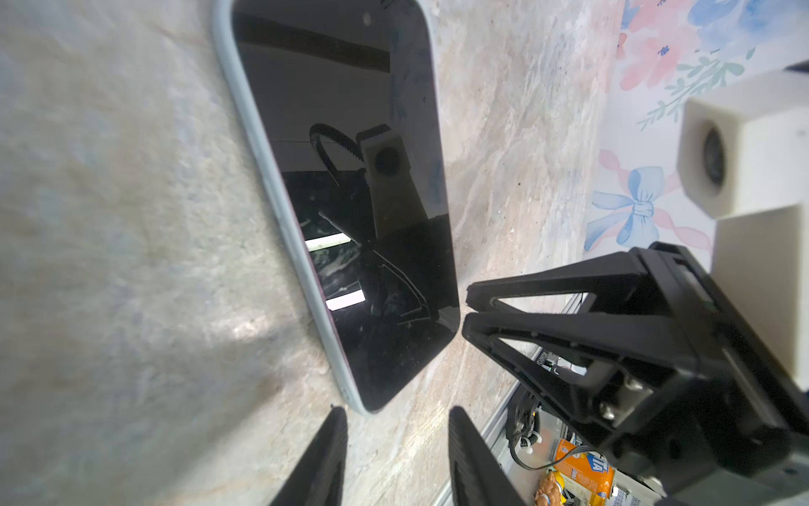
Query: I want to know how far the pale grey phone case at [271, 188] is from the camera. (Unit: millimeters) Return JSON.
Result: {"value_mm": 87}
Query: left or right of the gripper, the pale grey phone case at [271, 188]? Return JSON.
Result: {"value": "left"}
